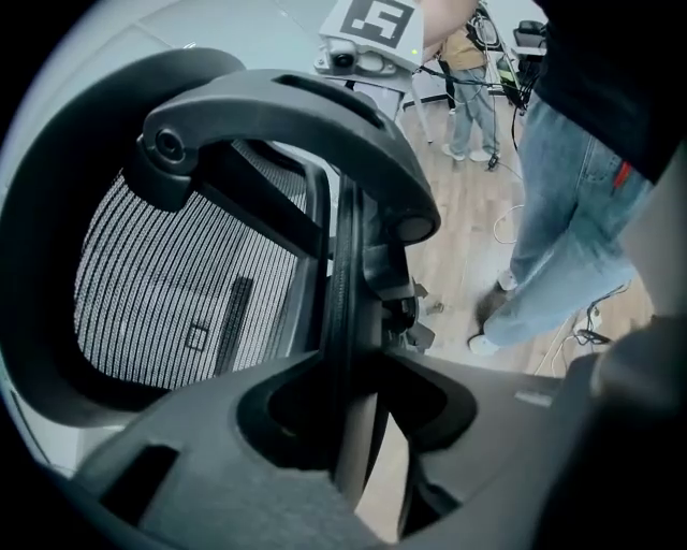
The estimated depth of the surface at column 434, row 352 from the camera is 81.5 cm.
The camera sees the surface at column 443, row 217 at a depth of 103.8 cm.
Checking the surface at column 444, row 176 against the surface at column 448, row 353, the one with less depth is the surface at column 448, row 353.
